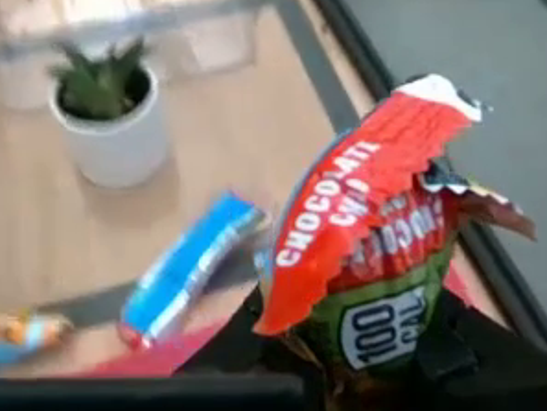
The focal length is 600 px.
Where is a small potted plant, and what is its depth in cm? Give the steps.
Position in the image: (107, 105)
Opposite edges: (98, 55), (120, 186)
Size in pixels = sqrt((120 - 98)**2 + (186 - 55)**2) = 133 px
Actual size ~ 9.8 cm
Distance = focal length * actual size / size in pixels = 600 * 9.8 / 133 = 44.2 cm
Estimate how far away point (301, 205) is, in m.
0.06
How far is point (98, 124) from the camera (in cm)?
41.4
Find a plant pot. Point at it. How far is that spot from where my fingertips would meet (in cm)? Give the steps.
Where the fingertips would meet: pixel (332, 255), depth ~ 10.9 cm
Plant pot: pixel (118, 148), depth ~ 41.5 cm
Ahead = object depth - fingertip depth = 41.5 - 10.9 = 30.6 cm
Right of the fingertips ~ -11.9 cm
Down from the fingertips ~ -2.2 cm
Distance = sqrt(ahead**2 + right**2 + down**2) = sqrt(30.6**2 + (-11.9)**2 + (-2.2)**2) = 32.9 cm
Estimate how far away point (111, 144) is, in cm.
40.9
